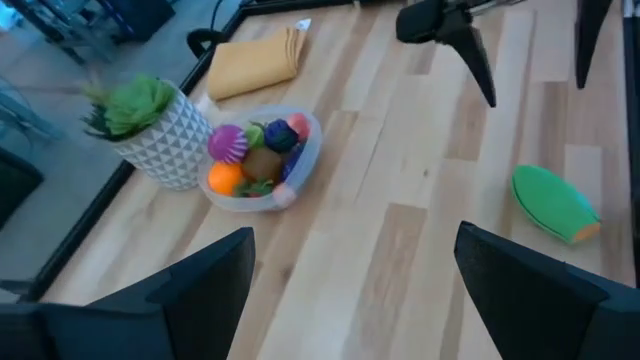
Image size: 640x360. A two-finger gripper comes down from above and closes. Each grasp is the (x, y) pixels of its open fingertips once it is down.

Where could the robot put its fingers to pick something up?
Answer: [[516, 229], [586, 195]]

